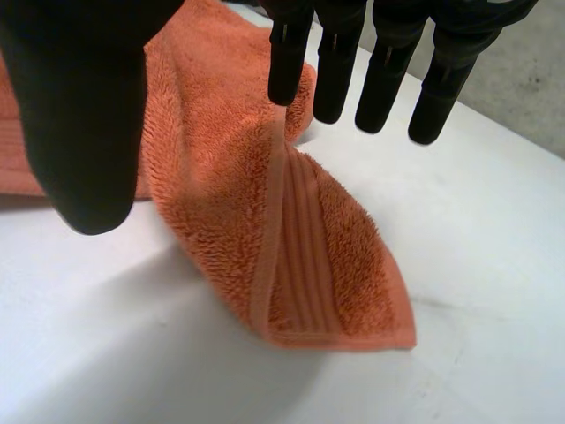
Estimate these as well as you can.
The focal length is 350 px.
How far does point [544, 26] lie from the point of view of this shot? 49.7 centimeters
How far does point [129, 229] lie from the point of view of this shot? 19.9 centimeters
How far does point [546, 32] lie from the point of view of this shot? 49.9 centimeters
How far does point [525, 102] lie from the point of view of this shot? 54.4 centimeters
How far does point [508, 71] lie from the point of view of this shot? 54.2 centimeters
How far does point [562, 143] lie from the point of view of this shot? 53.5 centimeters
